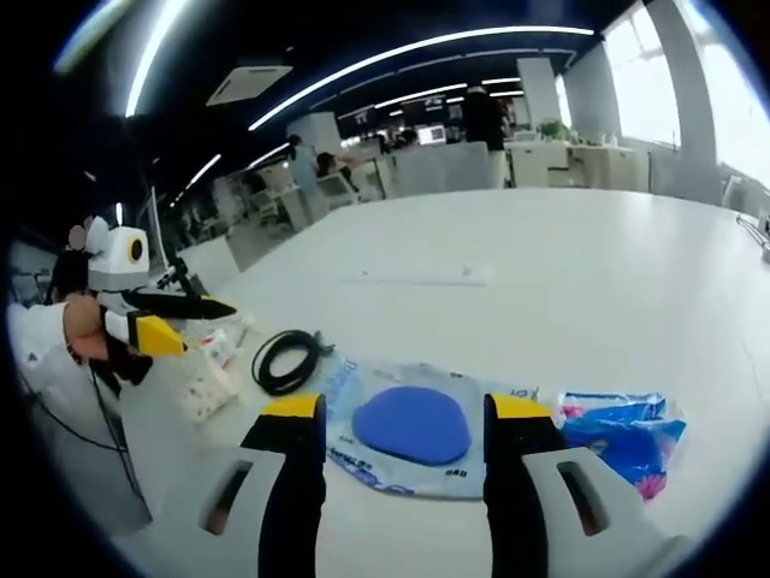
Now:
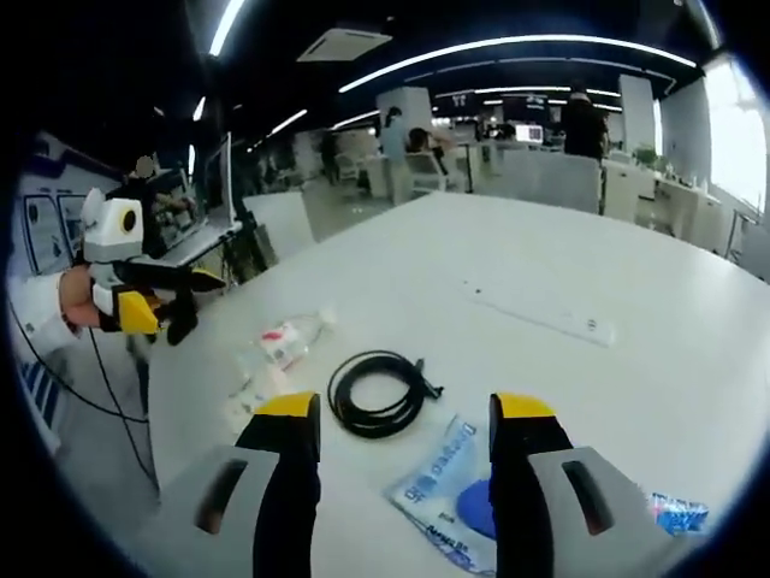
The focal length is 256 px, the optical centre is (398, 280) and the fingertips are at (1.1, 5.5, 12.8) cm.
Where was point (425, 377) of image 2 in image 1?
[321, 341]
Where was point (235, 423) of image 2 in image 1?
[187, 407]
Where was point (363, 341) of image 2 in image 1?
[275, 329]
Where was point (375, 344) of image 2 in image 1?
[283, 328]
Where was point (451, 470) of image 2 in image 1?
[343, 399]
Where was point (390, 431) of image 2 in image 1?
[297, 385]
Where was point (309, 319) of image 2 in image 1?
[235, 324]
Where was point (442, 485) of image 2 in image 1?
[337, 413]
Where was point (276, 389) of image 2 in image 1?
[220, 384]
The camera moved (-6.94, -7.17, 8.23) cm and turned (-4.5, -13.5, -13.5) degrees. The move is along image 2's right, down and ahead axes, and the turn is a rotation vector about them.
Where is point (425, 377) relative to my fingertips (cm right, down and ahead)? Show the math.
Same point in image 1: (321, 341)
Lens distortion: small
Corrected for the turn = (321, 341) rotated by (4.5, 13.5, 13.5) degrees = (375, 306)
Shift in y = 306 - 377 = -71 px
Pixels from centre = 306 - 280 = 26 px
Depth = (focal length * move down - pixels from centre * move ahead) / shift = (256 * (-7.17) - 26 * 8.23) / (-71) = (-1835.52 - 213.98) / (-71) = -2049.5 / (-71) = 28.9 cm
Right of the camera ≈ 3.3 cm
Down from the camera ≈ 11.5 cm
Offset = (right, down, depth) - fingertips = (3.3, 11.5, 28.9) - (1.1, 5.5, 12.8) = (2.2, 6.0, 16.1) cm
If I closed now, would that point be between the fingertips? no
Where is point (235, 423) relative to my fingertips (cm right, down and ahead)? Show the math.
Same point in image 1: (187, 407)
Lens distortion: too large to triangulate
Depth by eye ≈ 20.6 cm
Right of the camera ≈ -18.1 cm
Down from the camera ≈ 15.8 cm
Offset = (right, down, depth) - fingertips = (-18.1, 15.8, 20.6) - (1.1, 5.5, 12.8) = (-19.2, 10.3, 7.8) cm
If I closed now, would that point be between the fingertips? no
